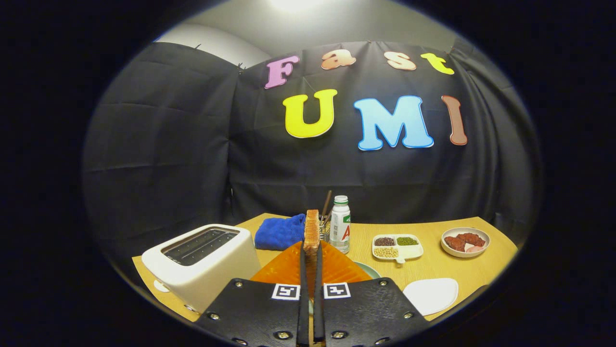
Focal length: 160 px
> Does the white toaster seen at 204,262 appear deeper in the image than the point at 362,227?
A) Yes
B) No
B
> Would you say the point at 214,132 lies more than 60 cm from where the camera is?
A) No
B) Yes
B
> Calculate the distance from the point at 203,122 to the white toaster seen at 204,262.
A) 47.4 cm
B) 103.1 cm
B
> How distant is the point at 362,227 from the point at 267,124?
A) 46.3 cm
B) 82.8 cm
B
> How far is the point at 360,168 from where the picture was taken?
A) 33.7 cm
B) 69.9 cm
B
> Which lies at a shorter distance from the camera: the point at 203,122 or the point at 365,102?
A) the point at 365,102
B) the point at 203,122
A
